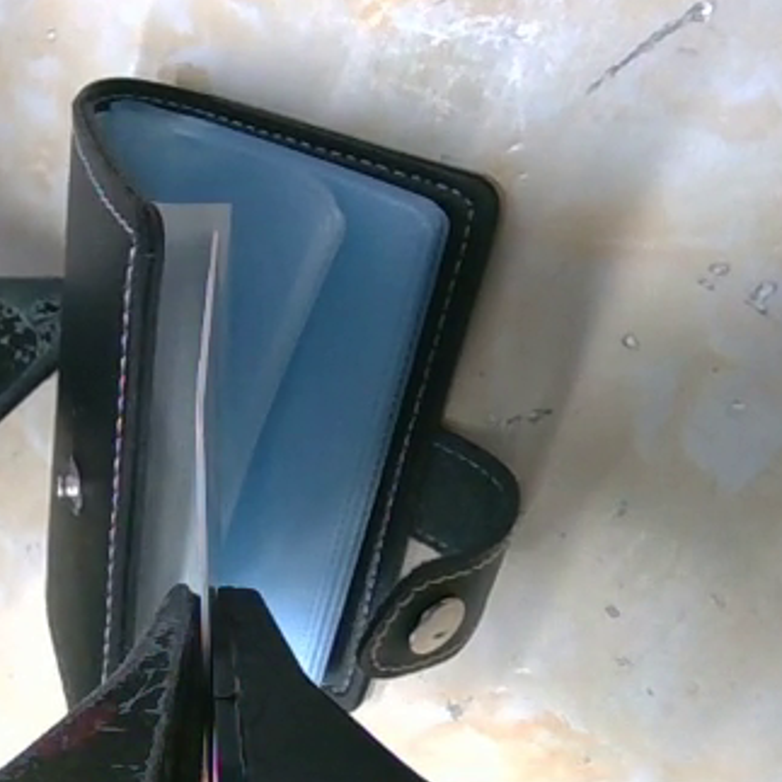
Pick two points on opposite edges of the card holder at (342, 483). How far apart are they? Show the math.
Physical span ≈ 6.2 cm
Edges: (60, 388), (442, 410)
Span in pixels = sqrt((442 - 60)^2 + (410 - 388)^2) = 383 px
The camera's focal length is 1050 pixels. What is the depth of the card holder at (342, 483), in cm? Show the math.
Distance from the camera = focal length * physical span / span in pixels = 1050 * 6.2 / 383 = 17.0 cm
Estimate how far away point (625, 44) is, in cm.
14.2
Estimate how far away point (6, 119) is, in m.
0.223
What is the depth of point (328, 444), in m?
0.163
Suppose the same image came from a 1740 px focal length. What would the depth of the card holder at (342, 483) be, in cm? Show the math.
Distance from the camera = focal length * physical span / span in pixels = 1740 * 6.2 / 383 = 28.2 cm
